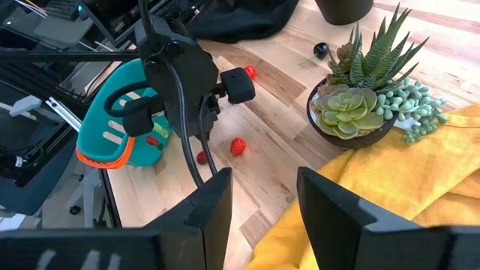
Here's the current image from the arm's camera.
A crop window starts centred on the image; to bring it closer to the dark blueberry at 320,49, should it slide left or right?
right

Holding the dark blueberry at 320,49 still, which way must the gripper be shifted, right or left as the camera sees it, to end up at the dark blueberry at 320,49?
right

